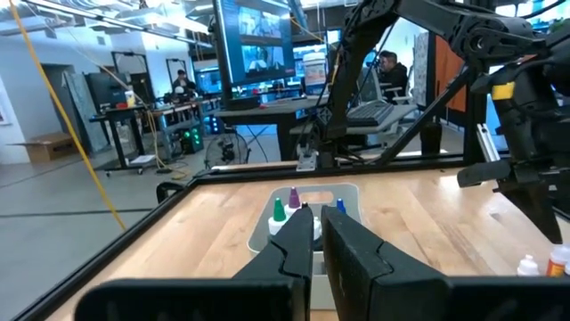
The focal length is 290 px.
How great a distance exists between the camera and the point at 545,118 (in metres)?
0.31

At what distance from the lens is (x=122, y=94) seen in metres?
4.21

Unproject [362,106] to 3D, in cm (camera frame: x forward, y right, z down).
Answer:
(134.0, 35.1, -26.5)

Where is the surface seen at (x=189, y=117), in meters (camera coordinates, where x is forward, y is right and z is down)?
(4.950, -1.684, -0.798)

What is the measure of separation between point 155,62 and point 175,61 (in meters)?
0.34

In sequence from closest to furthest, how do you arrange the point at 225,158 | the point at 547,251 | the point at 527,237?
1. the point at 547,251
2. the point at 527,237
3. the point at 225,158

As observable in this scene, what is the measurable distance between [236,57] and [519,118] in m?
1.17

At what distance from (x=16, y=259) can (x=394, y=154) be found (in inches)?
114.76

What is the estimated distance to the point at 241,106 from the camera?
1319mm

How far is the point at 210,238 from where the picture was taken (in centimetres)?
51.8

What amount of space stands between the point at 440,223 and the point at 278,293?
20.40 inches

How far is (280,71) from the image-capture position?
1663 millimetres

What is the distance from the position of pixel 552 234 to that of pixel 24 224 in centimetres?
395.1

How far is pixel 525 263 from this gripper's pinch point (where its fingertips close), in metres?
0.33

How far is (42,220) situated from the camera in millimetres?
2917

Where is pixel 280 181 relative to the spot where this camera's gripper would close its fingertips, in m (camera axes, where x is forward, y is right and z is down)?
(0.658, -0.029, 0.028)

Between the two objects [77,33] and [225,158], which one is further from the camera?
[77,33]

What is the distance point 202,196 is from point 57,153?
20.046 feet

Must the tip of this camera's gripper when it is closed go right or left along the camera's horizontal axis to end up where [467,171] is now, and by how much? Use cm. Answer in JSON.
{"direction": "right", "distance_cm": 19.8}

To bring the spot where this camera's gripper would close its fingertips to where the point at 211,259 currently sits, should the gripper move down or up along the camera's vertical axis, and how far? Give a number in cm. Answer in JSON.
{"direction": "down", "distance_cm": 13.1}

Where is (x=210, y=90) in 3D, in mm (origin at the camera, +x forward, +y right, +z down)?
(5218, -1388, -1325)

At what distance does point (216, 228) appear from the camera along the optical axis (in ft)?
1.82

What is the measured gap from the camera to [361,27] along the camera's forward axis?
527 millimetres

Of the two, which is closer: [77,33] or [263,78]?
[263,78]

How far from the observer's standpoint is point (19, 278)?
1.97m

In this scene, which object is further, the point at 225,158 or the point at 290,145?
the point at 225,158

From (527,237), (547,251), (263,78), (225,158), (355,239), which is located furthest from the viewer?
(225,158)
